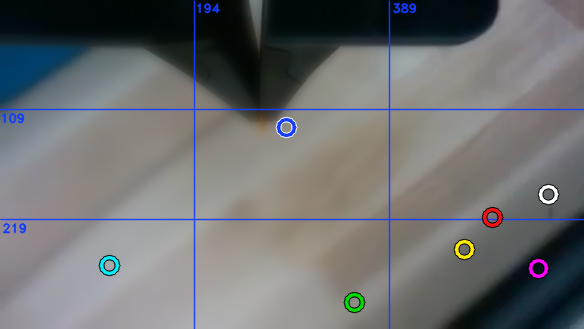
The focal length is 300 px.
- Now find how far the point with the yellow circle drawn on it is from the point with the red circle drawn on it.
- 2 centimeters
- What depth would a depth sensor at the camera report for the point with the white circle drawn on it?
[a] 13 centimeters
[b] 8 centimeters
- a
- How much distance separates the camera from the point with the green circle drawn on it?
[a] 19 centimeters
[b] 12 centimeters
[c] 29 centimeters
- b
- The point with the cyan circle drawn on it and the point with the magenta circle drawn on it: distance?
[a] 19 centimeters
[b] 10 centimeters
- a
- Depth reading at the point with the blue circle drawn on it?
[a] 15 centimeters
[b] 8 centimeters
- a
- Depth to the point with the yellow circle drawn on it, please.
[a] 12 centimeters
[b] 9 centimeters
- a
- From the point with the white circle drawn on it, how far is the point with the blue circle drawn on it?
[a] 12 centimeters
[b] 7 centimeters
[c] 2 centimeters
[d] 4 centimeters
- a
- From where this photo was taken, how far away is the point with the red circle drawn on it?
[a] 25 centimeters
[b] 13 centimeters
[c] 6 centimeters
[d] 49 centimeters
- b
